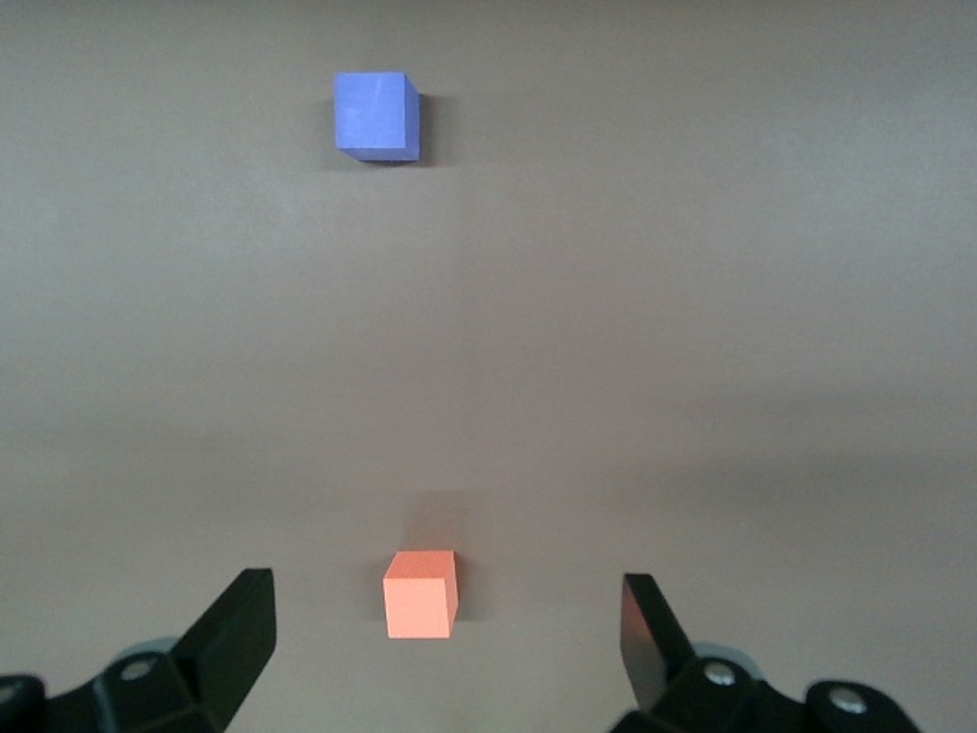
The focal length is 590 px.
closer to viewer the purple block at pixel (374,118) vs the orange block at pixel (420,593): the purple block
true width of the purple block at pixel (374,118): 2.9 in
